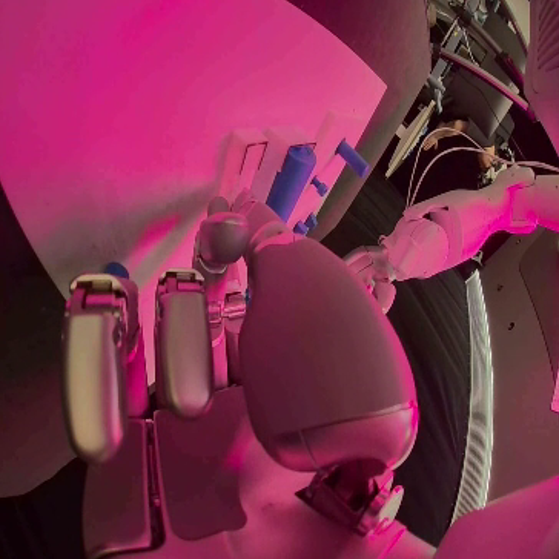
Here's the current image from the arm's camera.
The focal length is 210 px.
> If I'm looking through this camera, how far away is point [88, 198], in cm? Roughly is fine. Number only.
6
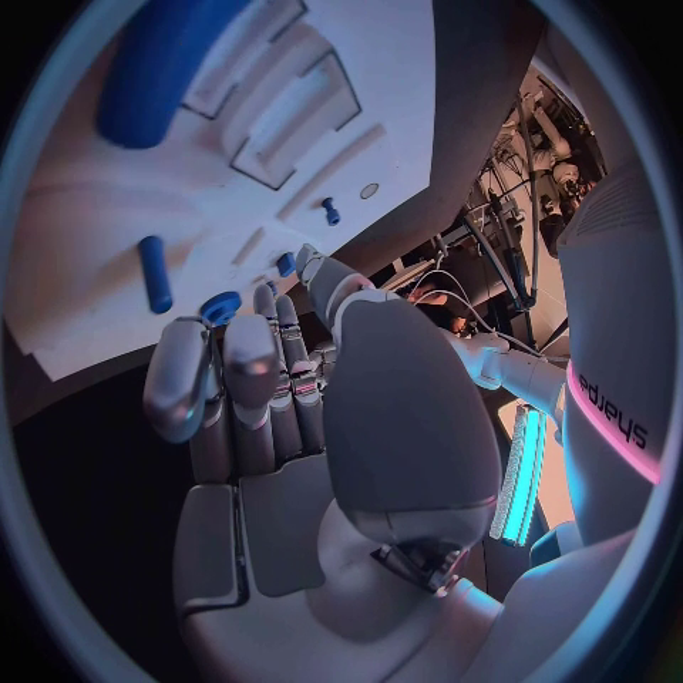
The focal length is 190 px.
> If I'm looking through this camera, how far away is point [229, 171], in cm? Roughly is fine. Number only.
9
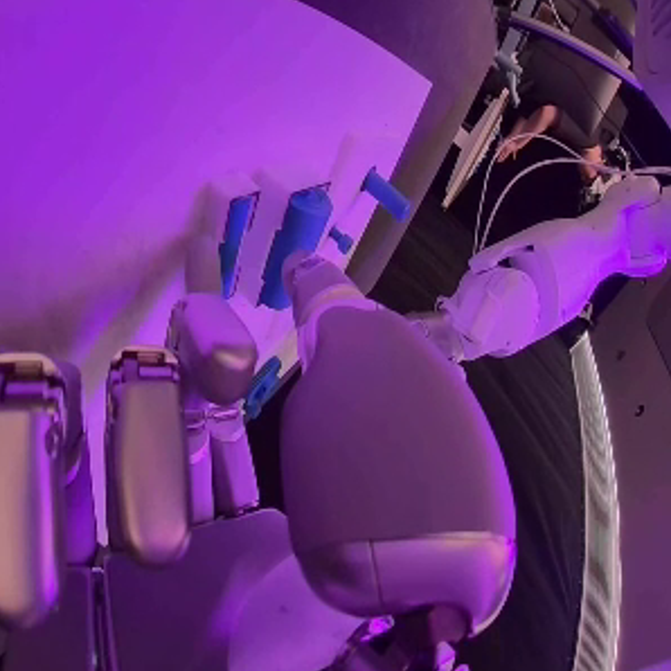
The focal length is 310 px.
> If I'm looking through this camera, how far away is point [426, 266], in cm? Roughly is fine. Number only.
184
